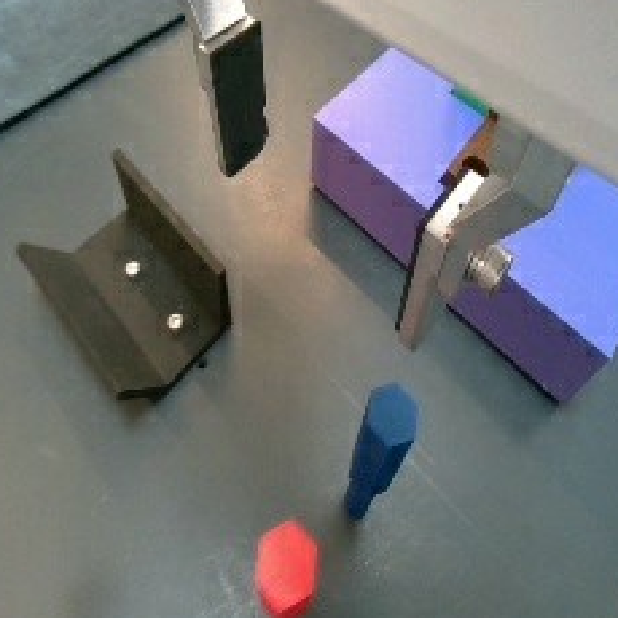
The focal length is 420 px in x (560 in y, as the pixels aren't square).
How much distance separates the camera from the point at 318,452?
0.266 metres

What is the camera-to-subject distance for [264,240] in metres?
0.337

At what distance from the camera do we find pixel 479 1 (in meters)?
0.062

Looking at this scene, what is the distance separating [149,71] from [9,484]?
31.8 cm

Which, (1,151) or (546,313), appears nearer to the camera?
(546,313)

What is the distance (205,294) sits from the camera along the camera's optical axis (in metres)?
0.289

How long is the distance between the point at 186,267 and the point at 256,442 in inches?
4.09

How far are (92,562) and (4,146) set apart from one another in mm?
298

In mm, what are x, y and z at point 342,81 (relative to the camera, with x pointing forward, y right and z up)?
(432, 34, 175)

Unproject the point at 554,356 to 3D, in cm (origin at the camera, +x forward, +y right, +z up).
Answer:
(27.0, 15.7, -2.3)

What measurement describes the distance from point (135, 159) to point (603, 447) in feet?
1.303

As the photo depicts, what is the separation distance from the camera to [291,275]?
32.3 centimetres

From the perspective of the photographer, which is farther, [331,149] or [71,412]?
[331,149]

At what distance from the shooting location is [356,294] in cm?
31.9

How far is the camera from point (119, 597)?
0.224 m

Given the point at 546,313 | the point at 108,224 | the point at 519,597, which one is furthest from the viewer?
the point at 108,224

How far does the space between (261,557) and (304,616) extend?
0.102 meters

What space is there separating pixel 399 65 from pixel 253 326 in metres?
0.207

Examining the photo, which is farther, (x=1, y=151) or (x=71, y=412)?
(x=1, y=151)

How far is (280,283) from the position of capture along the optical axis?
320 millimetres

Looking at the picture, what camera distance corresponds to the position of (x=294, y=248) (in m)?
0.335

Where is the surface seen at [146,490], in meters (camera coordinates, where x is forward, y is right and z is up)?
(0.249, -0.098, -0.082)

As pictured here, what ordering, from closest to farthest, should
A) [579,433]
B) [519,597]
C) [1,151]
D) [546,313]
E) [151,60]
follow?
[519,597] → [546,313] → [579,433] → [1,151] → [151,60]
